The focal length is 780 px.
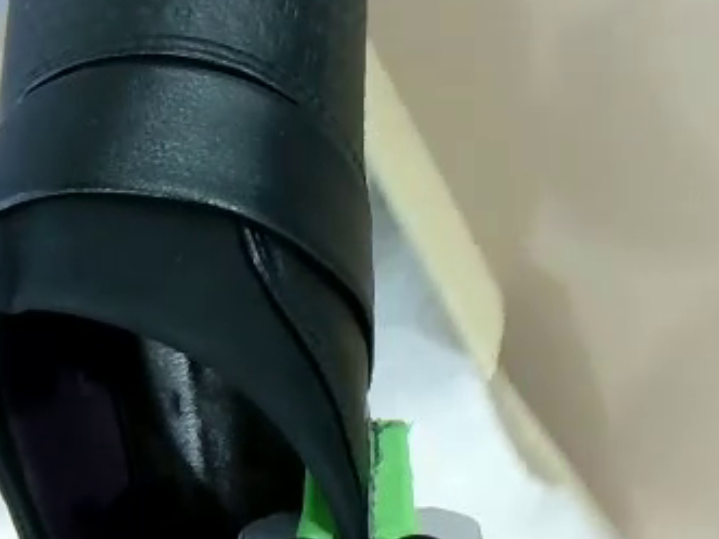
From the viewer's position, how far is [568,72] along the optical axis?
1.212ft

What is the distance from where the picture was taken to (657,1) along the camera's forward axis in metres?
0.352

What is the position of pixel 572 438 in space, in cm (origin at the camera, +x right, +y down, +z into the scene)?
(11.9, 9.4, 41.8)

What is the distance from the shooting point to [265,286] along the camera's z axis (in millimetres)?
104

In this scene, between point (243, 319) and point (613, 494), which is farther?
point (613, 494)

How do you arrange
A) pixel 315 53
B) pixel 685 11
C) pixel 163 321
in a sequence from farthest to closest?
pixel 685 11
pixel 315 53
pixel 163 321

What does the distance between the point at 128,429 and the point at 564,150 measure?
0.299 meters

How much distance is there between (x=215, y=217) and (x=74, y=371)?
0.044 metres

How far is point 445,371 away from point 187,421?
0.168 m

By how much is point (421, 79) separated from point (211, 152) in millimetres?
295

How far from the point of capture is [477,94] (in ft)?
1.249

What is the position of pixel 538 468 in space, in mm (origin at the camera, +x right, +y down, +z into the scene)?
(70, 78, 295)

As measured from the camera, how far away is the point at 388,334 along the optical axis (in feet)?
0.959

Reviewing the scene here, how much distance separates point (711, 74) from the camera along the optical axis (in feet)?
1.168

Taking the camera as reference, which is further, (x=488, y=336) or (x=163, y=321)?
(x=488, y=336)

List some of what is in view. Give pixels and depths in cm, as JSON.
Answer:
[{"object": "shoe", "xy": [191, 18], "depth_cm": 11.0}]

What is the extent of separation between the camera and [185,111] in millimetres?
105

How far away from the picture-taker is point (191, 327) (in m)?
0.098
